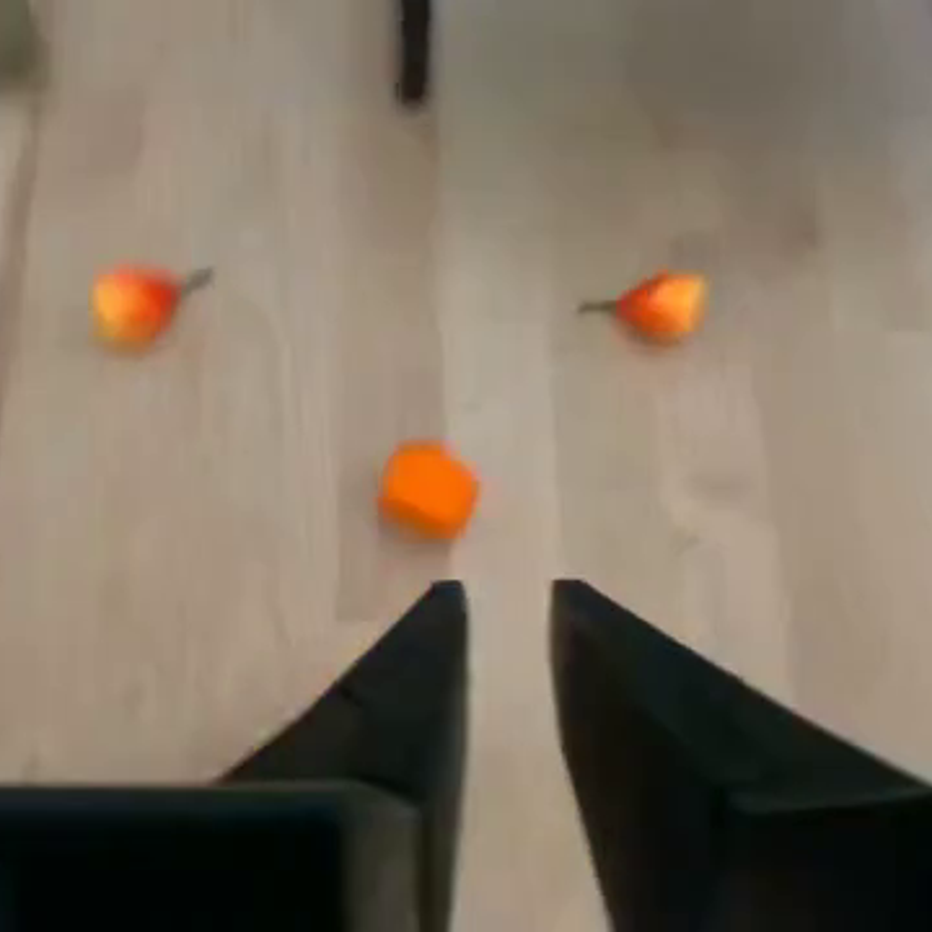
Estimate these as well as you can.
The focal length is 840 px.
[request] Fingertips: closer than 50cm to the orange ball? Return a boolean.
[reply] True
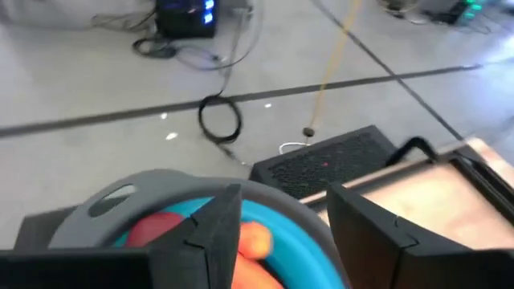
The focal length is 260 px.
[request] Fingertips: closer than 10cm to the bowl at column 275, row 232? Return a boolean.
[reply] False
